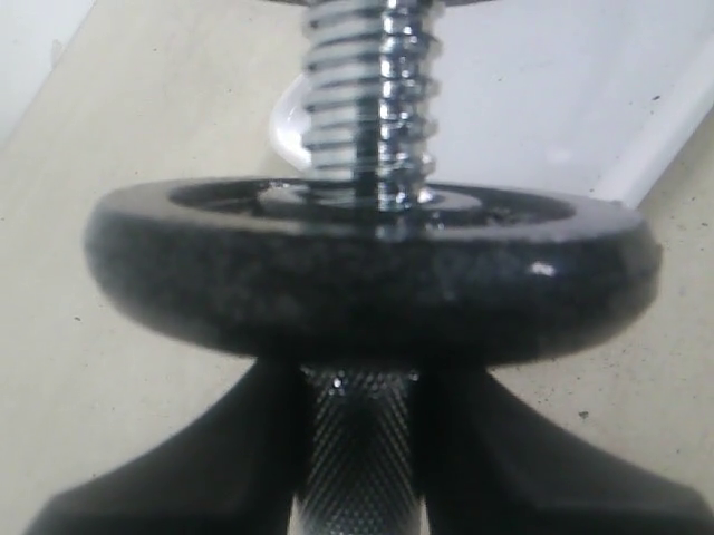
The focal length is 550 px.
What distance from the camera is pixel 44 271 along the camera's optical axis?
0.360 metres

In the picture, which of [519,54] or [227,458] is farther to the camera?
[519,54]

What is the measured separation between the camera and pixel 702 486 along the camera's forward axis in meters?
0.181

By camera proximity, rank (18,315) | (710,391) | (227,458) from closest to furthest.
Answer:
(227,458), (710,391), (18,315)

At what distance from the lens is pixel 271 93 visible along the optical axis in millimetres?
345

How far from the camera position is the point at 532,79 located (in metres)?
0.267

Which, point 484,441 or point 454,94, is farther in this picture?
point 454,94

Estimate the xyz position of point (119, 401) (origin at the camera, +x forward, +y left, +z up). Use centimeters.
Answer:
(29.0, 12.3, -8.3)

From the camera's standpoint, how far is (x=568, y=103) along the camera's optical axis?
25.4 centimetres

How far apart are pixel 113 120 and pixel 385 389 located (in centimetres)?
37.6

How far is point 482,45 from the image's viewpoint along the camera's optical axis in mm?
289

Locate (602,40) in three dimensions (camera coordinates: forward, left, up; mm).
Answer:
(261, -117, 95)

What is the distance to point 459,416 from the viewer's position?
0.277 feet

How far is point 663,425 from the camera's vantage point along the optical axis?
19.2 cm

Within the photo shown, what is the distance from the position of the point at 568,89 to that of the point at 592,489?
23.1 cm

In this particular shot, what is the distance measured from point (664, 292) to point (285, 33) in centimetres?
27.4

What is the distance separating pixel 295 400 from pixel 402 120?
0.050 meters

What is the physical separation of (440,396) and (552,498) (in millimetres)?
35

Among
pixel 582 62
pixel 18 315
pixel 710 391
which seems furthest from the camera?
pixel 18 315

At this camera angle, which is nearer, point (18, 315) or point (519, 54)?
point (519, 54)

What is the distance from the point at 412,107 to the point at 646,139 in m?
0.183

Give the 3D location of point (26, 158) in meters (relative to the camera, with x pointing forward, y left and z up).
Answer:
(0.422, 0.250, 0.064)

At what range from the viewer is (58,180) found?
39.7 centimetres
